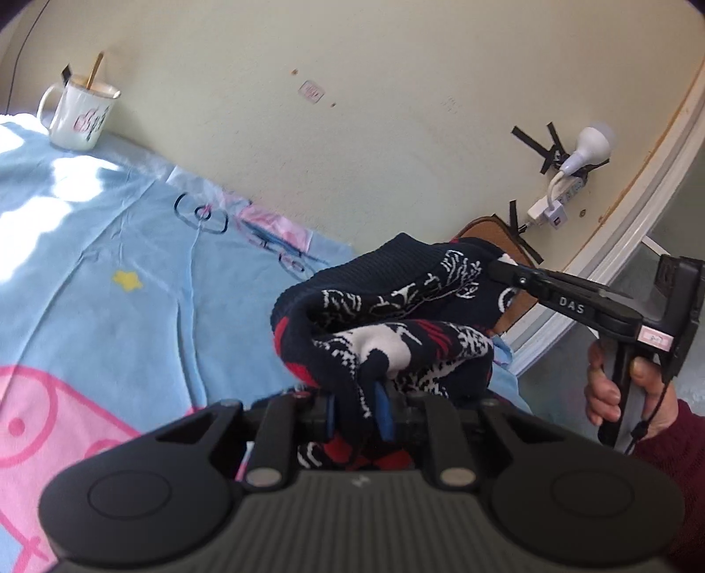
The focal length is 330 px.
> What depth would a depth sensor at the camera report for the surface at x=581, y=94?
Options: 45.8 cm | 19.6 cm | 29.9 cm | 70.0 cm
45.8 cm
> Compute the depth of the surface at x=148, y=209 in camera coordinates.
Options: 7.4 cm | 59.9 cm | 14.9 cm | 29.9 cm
29.9 cm
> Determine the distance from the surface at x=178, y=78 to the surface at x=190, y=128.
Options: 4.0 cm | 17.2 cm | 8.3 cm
8.3 cm
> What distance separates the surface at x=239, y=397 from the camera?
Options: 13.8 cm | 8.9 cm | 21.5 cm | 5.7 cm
21.5 cm
